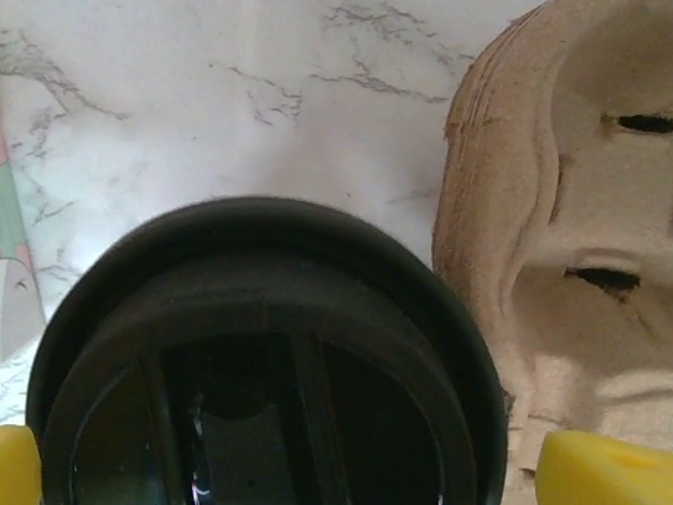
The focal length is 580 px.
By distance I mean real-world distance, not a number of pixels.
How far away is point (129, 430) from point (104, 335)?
0.017 m

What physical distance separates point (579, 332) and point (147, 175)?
0.484ft

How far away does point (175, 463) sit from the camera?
9.3cm

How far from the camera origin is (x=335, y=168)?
8.09 inches

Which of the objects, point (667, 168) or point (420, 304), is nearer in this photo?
point (420, 304)

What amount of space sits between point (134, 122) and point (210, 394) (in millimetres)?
138

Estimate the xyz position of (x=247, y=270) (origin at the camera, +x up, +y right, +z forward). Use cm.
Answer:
(-0.3, -1.5, 9.3)

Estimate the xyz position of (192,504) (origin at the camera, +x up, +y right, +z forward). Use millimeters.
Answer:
(-42, -24, 95)

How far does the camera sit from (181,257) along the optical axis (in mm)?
101

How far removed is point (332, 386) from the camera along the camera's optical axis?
0.093 m

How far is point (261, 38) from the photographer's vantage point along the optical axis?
19.6cm

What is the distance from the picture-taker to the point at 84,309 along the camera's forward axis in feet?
0.332

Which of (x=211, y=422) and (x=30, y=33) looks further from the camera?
(x=30, y=33)

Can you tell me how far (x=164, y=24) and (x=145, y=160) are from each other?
1.88 inches

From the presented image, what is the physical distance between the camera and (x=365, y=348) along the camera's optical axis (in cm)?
8.9

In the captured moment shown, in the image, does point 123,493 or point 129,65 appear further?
point 129,65

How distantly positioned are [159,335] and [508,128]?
8.5 centimetres

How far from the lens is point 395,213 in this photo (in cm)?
20.9

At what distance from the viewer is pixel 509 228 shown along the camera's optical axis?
0.435ft

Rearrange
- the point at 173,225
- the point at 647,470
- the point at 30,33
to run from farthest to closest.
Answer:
the point at 30,33 > the point at 173,225 > the point at 647,470

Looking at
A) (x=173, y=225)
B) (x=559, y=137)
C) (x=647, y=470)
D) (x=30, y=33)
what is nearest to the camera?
(x=647, y=470)

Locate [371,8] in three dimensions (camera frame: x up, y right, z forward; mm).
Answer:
(83, 12, 195)
